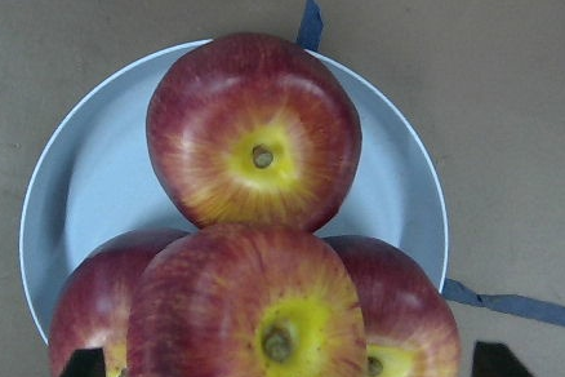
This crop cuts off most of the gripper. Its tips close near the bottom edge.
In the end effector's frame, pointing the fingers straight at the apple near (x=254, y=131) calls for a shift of 0.008 m to the left and 0.059 m up.
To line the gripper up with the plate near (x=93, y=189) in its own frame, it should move 0.078 m to the left and 0.029 m up.
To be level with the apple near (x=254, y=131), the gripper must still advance 0.040 m.
